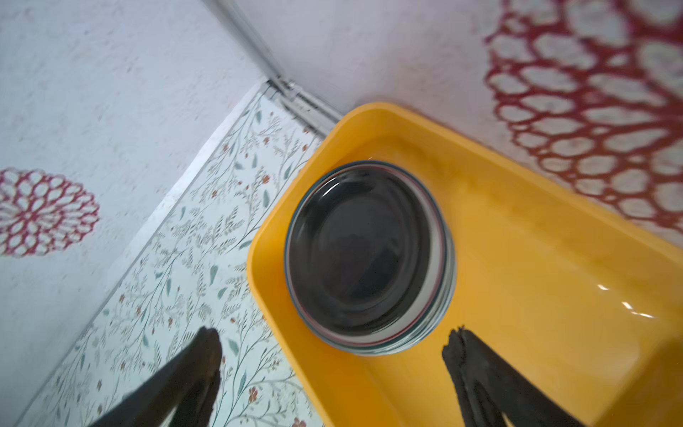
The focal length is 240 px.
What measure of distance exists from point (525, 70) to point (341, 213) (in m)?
0.178

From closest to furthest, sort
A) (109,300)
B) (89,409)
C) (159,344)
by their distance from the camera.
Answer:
(159,344)
(89,409)
(109,300)

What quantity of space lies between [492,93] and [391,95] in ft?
0.391

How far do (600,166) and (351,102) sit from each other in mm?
291

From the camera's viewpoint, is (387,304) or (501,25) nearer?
(501,25)

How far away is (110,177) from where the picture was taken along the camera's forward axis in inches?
17.76

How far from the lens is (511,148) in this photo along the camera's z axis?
18.4 centimetres

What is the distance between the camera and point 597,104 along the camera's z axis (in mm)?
113

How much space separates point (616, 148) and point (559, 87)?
43 mm

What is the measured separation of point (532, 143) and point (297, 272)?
0.226m

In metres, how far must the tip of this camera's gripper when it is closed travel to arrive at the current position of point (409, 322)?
0.133

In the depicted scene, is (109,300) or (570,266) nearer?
(570,266)

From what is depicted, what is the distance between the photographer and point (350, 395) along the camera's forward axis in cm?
22.5

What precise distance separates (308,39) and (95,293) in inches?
27.45

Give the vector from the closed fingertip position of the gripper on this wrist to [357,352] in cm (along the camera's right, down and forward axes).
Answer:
(1.8, 7.3, 12.3)

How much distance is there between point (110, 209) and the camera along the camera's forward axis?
18.92 inches

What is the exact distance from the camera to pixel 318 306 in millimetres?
241

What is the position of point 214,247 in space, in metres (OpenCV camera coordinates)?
(-0.220, 0.066, 0.420)

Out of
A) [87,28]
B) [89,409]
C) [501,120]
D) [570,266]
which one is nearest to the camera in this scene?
[501,120]

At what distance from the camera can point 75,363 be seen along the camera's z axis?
1.679 feet

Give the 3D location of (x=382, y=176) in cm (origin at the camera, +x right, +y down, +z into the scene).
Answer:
(4.2, -2.9, 23.7)

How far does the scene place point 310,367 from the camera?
223 mm

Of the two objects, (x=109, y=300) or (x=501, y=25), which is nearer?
(x=501, y=25)

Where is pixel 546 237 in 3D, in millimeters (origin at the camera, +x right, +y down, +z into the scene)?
(187, 25, 216)

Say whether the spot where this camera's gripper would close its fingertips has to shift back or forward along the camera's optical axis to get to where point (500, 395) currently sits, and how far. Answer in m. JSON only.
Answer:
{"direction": "back", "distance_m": 0.025}

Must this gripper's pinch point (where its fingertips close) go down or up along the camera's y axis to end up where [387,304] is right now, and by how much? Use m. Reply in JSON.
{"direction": "down", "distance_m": 0.029}

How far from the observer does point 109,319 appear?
50.2 cm
